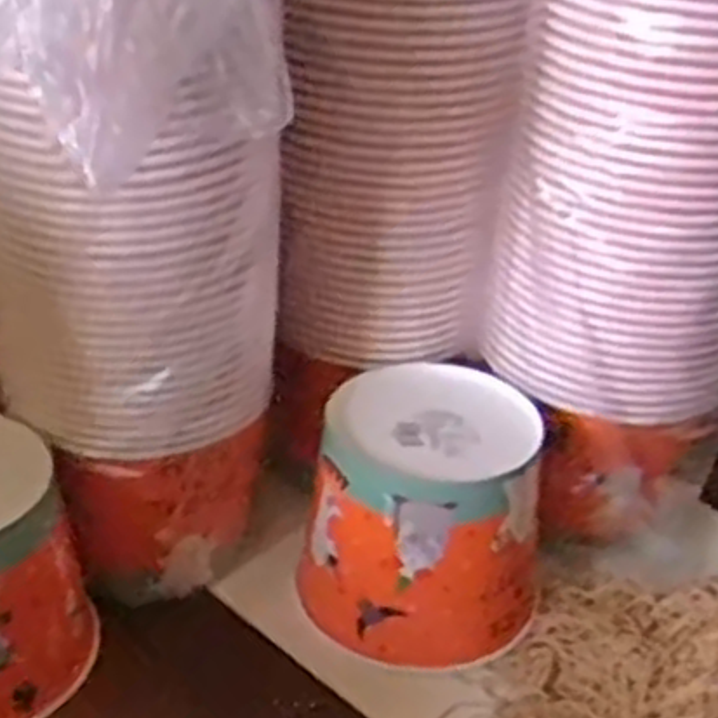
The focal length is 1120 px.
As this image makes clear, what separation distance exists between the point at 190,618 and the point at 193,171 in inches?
12.41

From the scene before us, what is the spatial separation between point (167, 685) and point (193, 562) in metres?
0.089

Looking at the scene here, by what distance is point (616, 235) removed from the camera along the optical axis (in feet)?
2.174

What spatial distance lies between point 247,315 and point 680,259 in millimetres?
252

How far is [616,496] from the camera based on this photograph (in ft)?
2.475

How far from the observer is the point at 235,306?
0.620 metres

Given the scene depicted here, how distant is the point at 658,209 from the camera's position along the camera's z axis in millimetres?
655

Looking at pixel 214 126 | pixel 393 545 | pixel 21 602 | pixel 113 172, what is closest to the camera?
pixel 113 172

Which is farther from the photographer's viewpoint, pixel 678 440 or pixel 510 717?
pixel 678 440

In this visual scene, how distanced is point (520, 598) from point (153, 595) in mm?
241

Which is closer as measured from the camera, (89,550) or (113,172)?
(113,172)

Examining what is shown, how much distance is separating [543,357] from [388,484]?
5.56 inches

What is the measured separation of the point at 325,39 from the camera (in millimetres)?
658

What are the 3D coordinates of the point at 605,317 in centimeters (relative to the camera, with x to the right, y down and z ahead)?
(14.5, -2.3, 68.7)

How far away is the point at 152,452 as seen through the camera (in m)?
0.636

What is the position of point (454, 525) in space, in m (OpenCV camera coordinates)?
(0.055, 0.098, 0.653)

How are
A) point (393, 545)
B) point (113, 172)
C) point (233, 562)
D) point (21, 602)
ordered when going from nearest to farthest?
point (113, 172), point (21, 602), point (393, 545), point (233, 562)

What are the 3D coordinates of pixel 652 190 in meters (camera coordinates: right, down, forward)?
(0.160, -0.091, 0.649)

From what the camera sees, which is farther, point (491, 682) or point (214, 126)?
point (491, 682)

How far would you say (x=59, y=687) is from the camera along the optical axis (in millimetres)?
624

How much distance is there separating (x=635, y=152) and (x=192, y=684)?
40.6 centimetres

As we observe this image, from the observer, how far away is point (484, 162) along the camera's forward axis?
2.255ft

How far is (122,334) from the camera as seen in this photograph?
0.591 meters
